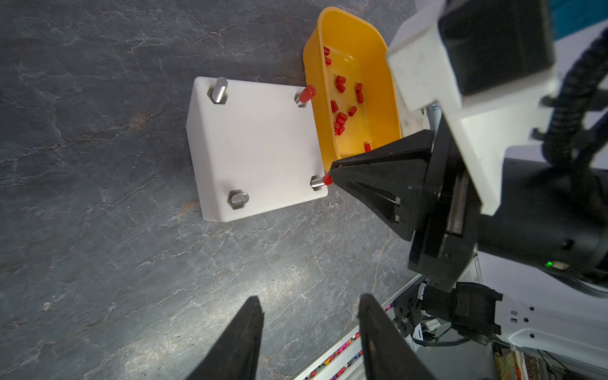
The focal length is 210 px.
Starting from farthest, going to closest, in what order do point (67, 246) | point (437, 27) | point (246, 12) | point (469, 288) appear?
point (469, 288), point (246, 12), point (67, 246), point (437, 27)

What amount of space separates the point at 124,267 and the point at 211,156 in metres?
0.15

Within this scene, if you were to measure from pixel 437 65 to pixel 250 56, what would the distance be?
0.30m

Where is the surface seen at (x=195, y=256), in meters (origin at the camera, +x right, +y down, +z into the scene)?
(-0.127, 0.074, 0.244)

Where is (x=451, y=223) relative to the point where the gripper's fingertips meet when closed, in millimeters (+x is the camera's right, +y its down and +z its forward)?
(67, -35, 4)

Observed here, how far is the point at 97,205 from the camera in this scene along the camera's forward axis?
0.20 metres

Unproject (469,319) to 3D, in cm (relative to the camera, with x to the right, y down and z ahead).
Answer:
(27.0, 20.5, 35.4)

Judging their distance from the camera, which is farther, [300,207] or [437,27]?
[300,207]

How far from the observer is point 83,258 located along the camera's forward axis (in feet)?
0.64

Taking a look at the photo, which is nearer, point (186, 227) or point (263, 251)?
point (186, 227)

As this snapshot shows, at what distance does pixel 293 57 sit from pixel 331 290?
359mm

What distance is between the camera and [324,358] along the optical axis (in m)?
0.33

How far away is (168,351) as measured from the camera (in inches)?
8.75

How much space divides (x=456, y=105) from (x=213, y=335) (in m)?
0.30

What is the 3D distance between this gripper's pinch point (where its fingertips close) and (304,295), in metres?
0.24

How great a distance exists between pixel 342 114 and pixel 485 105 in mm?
326

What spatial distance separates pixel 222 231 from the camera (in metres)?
0.26

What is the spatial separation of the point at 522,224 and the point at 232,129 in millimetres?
183

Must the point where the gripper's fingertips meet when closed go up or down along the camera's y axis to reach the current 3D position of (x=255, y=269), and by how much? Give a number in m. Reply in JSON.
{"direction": "down", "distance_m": 0.051}

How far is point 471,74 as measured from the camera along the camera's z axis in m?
0.07

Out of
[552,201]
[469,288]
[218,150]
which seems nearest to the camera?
[552,201]

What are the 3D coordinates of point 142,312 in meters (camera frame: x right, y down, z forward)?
(-0.165, 0.118, 0.214)

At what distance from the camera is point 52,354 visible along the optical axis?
0.18 m

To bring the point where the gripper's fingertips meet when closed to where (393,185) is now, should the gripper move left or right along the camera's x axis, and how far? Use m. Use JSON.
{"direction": "right", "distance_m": 0.048}

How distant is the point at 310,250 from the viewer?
0.33m

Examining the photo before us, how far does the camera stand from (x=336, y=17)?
332mm

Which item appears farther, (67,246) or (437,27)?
(67,246)
